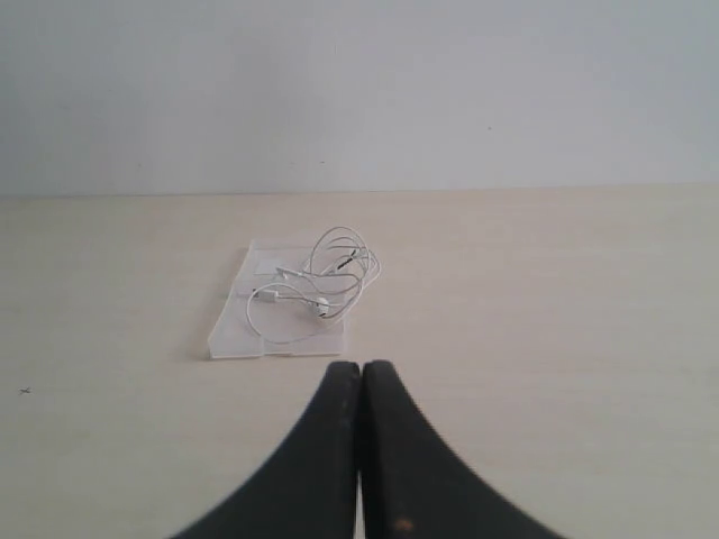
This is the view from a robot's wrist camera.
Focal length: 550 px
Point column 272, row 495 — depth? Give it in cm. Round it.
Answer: It's 7 centimeters away.
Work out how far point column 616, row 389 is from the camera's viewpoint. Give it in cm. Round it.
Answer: About 39 centimeters.
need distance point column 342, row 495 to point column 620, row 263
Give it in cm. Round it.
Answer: Around 53 centimeters, point to point.
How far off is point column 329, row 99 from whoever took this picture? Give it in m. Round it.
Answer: About 0.68 meters from the camera.
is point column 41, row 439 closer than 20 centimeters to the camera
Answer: no
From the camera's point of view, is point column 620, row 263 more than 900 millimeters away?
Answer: no
